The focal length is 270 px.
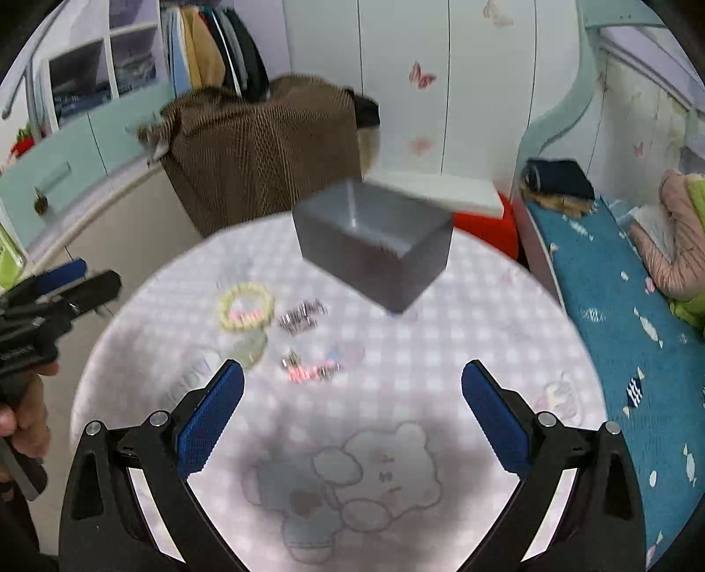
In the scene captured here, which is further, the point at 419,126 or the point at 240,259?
the point at 419,126

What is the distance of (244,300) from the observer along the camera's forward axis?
27.6cm

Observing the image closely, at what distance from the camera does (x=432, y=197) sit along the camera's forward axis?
3.426 ft

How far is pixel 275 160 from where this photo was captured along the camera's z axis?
0.600 m

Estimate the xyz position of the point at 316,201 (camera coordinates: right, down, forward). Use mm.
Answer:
(-38, -91, 279)

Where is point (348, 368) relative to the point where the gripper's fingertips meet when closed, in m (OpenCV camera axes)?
(-0.004, 0.029, 0.083)

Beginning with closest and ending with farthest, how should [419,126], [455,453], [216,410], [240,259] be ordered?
[216,410], [455,453], [240,259], [419,126]

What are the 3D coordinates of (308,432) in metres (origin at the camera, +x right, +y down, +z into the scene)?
(-0.032, 0.106, 0.175)

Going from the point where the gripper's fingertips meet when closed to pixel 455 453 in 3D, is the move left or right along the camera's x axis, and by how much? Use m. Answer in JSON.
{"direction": "right", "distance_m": 0.070}

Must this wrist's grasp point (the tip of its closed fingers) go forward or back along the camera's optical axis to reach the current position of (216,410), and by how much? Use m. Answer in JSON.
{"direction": "back", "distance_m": 0.049}

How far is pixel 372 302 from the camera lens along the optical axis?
0.852ft

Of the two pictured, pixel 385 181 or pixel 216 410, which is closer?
pixel 216 410

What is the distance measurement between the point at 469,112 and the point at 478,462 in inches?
51.64

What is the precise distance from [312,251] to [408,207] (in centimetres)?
11.1

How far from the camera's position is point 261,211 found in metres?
0.685

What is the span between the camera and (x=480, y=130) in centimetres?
101.1

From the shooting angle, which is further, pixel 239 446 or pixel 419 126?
pixel 419 126

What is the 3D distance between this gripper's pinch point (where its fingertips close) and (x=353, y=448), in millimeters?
84

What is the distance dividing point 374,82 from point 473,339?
4.122 feet

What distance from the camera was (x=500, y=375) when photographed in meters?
0.190

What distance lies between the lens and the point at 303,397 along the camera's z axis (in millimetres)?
196

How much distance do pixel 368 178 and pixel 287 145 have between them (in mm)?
676

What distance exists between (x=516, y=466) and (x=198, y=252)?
0.416 meters

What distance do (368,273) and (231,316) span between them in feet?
0.485

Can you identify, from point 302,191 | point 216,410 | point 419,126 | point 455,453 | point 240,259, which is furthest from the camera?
point 419,126

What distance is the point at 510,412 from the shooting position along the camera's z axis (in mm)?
68

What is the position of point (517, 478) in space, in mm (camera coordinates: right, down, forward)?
(116, 135, 128)
